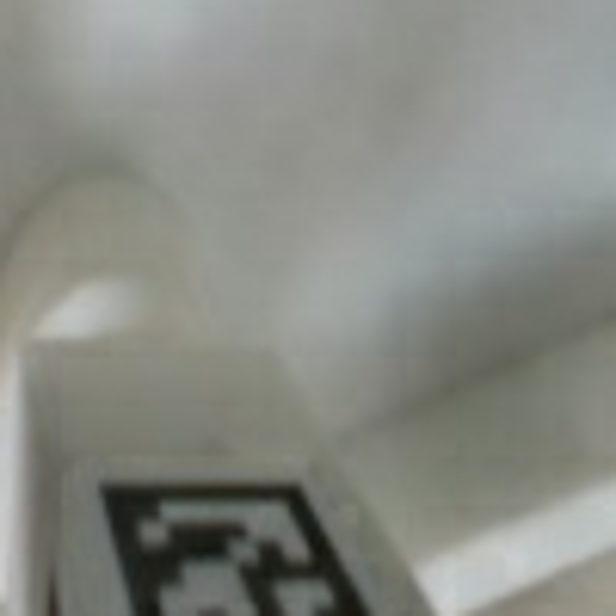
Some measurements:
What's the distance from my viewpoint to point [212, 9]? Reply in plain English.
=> The range from the camera to point [212, 9] is 0.147m.
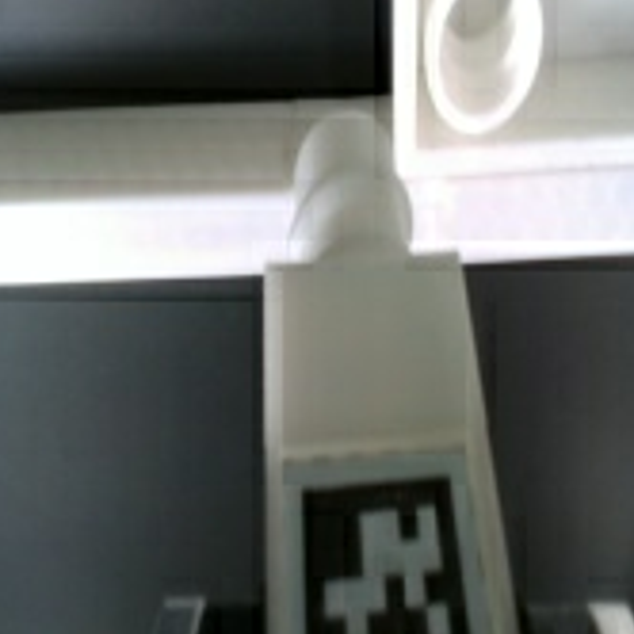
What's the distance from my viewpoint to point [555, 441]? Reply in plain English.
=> The range from the camera to point [555, 441] is 0.285m.
